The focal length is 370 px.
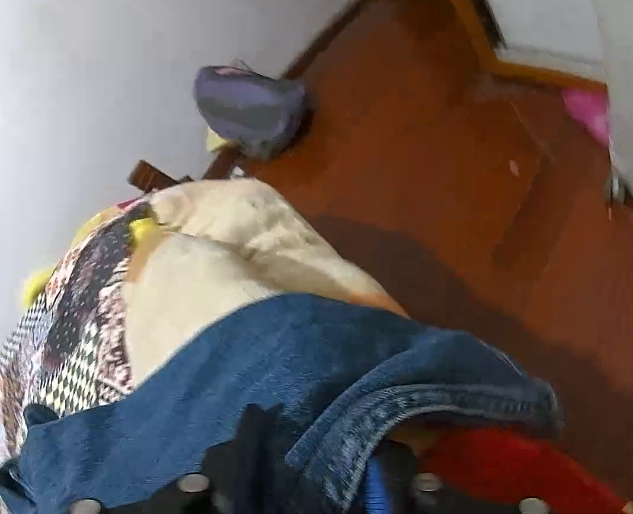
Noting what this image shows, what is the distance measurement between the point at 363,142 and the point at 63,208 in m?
1.17

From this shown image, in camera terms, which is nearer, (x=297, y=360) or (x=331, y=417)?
(x=331, y=417)

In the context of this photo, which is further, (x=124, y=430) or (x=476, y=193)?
(x=476, y=193)

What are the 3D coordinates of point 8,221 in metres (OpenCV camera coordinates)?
(-1.213, -0.206, 1.064)

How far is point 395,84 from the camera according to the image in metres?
1.14

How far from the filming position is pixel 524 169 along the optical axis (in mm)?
725

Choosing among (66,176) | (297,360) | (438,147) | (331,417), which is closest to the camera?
(331,417)

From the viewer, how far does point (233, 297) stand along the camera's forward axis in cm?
18.5

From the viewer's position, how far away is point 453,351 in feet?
0.34

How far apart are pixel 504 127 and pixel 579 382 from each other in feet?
2.07

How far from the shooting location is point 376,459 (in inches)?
3.03

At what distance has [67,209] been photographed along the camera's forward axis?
1.23m

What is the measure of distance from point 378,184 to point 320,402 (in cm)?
91.9

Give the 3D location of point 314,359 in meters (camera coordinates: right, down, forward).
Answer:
(-0.001, 0.033, 0.116)

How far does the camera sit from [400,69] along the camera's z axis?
1.17 m

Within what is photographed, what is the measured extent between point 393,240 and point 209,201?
0.51 m

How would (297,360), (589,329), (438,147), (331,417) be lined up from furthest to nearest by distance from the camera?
(438,147) > (589,329) > (297,360) > (331,417)

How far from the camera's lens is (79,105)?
3.647 ft

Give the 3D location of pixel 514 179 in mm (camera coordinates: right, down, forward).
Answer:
(445, -190, 731)

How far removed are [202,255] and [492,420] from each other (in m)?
0.20

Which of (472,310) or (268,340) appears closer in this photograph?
(268,340)

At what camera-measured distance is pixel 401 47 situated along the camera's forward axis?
1246mm

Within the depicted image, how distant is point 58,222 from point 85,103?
0.49 meters
